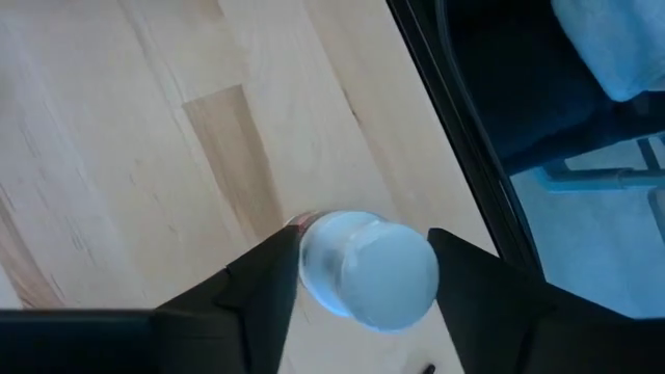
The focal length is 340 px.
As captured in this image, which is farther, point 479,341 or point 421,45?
point 421,45

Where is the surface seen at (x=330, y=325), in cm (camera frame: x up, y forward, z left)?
(-7.2, 17.8, 0.2)

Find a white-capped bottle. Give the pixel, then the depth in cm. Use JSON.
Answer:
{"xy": [369, 269], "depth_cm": 8.2}

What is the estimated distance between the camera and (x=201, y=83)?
16.9cm

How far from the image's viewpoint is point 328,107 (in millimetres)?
187

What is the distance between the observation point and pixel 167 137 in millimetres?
163

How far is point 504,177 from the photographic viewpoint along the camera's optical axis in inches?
8.40

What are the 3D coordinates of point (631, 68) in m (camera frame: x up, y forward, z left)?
(0.163, 0.444, -0.395)

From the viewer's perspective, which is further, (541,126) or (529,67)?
(541,126)

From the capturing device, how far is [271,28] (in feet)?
0.60

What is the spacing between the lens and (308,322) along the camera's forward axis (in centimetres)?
17.4

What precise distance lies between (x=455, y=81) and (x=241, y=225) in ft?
0.49

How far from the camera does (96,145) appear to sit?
15.3 cm

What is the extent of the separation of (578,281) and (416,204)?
1.31 m

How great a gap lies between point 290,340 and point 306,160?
9.3cm

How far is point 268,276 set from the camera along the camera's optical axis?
72 mm

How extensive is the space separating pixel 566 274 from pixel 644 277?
0.39m
